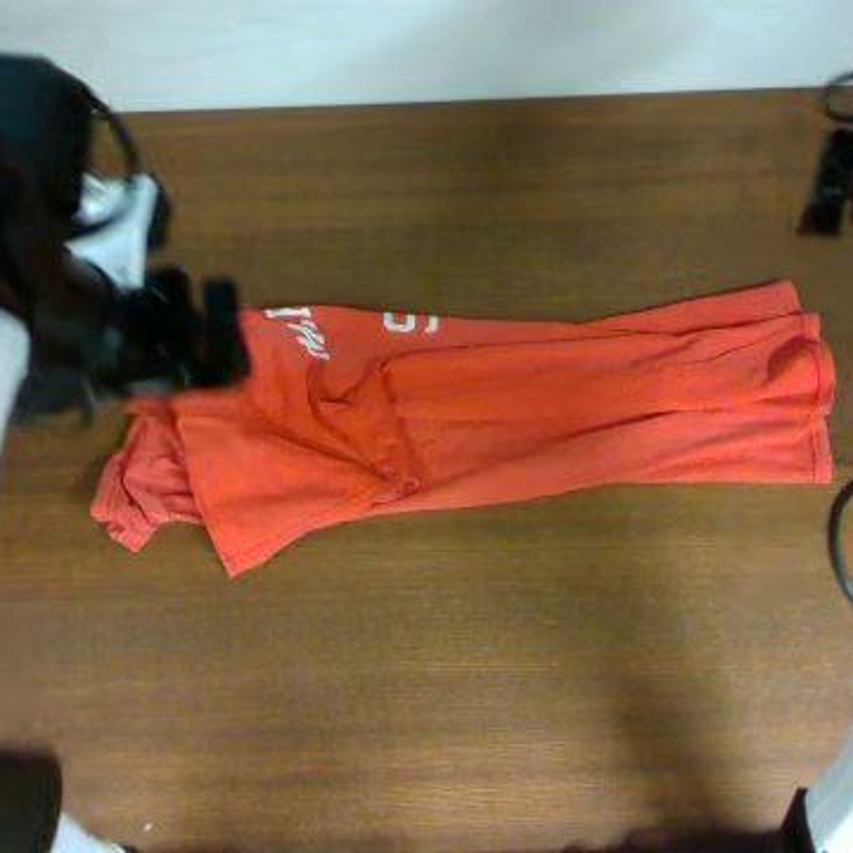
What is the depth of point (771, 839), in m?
0.722
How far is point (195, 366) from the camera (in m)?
0.593
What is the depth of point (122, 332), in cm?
56.2
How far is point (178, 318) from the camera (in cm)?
58.1
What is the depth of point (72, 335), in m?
0.526
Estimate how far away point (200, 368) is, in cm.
59.5
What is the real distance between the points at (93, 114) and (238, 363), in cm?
14.8
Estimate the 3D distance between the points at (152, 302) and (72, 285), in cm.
7.5
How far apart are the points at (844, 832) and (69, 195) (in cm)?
57.4
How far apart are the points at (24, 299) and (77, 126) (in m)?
0.111
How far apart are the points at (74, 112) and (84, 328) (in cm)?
10.2
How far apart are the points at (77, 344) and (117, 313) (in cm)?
3.2
